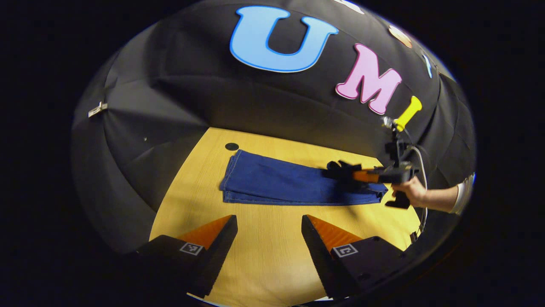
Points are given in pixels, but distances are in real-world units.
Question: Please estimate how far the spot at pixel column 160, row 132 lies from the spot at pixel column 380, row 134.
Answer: 1.13 meters

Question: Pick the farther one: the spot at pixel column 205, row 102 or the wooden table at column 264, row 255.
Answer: the spot at pixel column 205, row 102

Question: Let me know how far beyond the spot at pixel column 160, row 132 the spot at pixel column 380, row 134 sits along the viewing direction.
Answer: 0.22 meters

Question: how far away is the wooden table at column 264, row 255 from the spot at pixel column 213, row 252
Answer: 0.23 meters

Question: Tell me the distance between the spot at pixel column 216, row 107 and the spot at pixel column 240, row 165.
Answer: 0.29 meters

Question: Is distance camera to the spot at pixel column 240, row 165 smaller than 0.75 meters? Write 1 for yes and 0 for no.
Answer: 1

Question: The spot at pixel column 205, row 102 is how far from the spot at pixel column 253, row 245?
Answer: 0.56 meters

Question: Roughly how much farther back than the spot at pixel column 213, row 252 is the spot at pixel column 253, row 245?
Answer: 0.17 meters

